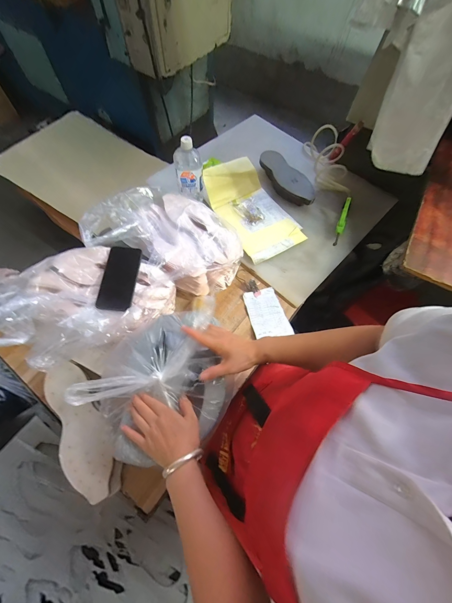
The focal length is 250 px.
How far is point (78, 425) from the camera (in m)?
0.528
